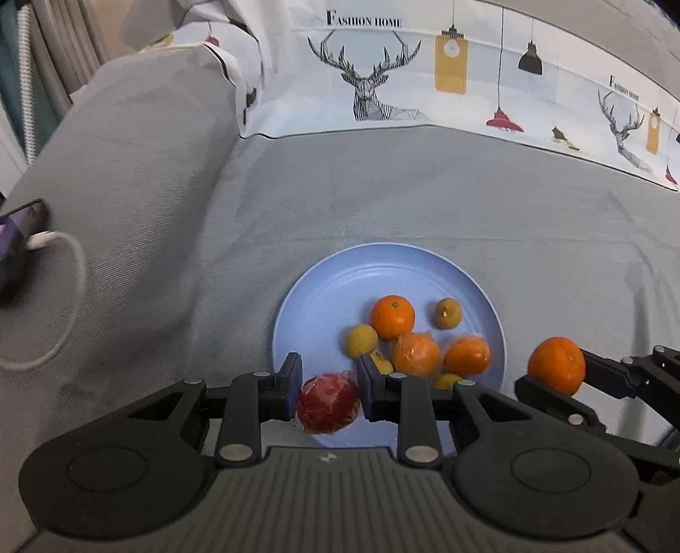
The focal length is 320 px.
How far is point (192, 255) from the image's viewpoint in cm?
28.9

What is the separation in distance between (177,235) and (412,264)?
0.215m

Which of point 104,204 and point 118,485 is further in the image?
point 104,204

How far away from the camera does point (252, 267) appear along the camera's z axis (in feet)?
1.022

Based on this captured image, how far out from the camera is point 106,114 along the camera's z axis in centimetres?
20.6

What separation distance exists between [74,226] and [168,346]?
0.122m

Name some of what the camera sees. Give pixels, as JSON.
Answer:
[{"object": "red wrapped fruit", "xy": [327, 404]}]

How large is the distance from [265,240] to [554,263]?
0.340m

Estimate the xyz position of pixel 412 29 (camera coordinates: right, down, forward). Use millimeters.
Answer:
(137, -430, 395)

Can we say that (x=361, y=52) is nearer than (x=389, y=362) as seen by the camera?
No

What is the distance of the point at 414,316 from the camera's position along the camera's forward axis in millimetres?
258

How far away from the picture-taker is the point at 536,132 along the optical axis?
1.490ft

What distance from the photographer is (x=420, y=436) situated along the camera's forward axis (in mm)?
66

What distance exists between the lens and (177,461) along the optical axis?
2.07 inches

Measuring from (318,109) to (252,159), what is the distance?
158 mm

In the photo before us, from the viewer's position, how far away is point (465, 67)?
430 millimetres

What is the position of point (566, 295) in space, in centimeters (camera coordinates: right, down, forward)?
(26.9, 1.3, 29.1)
